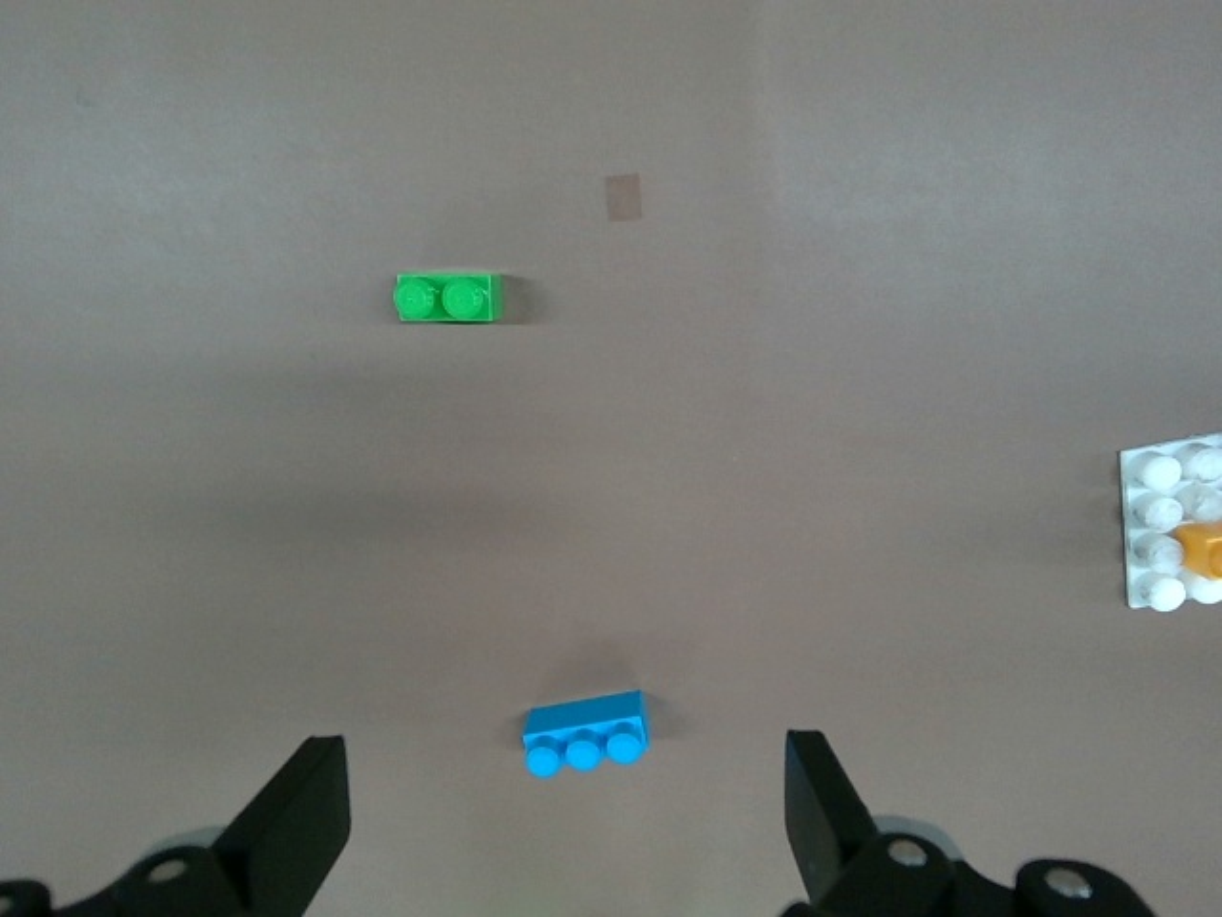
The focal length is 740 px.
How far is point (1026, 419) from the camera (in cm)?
53.3
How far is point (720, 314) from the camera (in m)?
0.52
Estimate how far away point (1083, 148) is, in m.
0.49
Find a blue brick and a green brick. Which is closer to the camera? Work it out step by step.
Blue brick: at (585, 730), depth: about 56.7 cm
Green brick: at (447, 298), depth: about 47.6 cm
Comparison: 47.6 < 56.7
Answer: green brick
